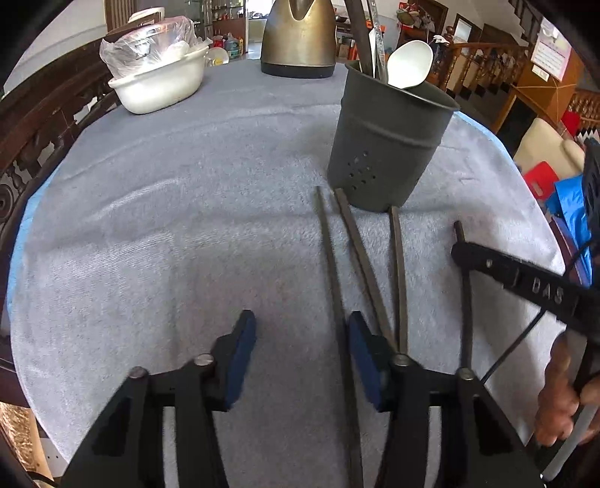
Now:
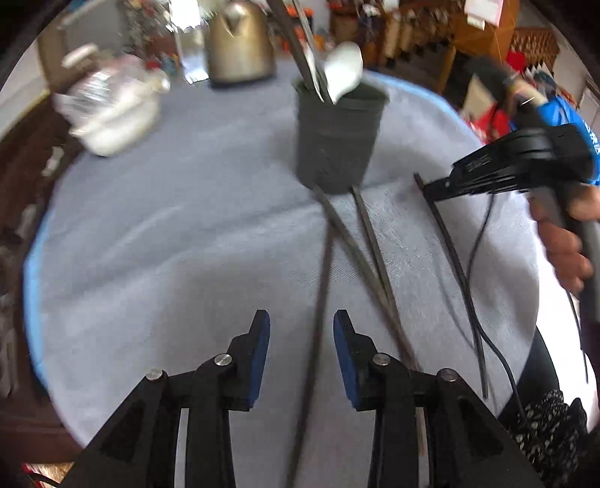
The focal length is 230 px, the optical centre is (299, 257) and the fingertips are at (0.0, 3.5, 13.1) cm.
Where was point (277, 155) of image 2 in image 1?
[311, 150]
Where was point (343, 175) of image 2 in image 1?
[383, 188]
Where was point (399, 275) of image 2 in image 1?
[420, 333]
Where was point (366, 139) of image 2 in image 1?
[420, 149]
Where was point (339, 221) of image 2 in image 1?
[361, 244]
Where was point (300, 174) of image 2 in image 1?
[330, 176]
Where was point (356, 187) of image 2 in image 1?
[395, 208]
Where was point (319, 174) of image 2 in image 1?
[353, 180]
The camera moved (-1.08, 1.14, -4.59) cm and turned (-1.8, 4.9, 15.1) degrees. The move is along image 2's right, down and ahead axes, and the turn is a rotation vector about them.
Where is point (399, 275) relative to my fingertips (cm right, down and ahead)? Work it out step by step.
Same point in image 1: (420, 333)
Lens distortion: too large to triangulate
Depth by eye ≈ 18.7 cm
Right of the camera ≈ 8.7 cm
Down from the camera ≈ 1.6 cm
From the fingertips = (right, down, depth) − fingertips = (8.7, 1.6, 18.7) − (0.0, 3.5, 13.1) = (8.7, -1.9, 5.6) cm
Between the fingers? no
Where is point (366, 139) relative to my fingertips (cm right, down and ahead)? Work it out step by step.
Same point in image 1: (420, 149)
Lens distortion: too large to triangulate
Depth by eye ≈ 16.2 cm
Right of the camera ≈ 5.4 cm
Down from the camera ≈ -9.5 cm
From the fingertips = (right, down, depth) − fingertips = (5.4, -9.5, 16.2) − (0.0, 3.5, 13.1) = (5.4, -13.0, 3.1) cm
Between the fingers? no
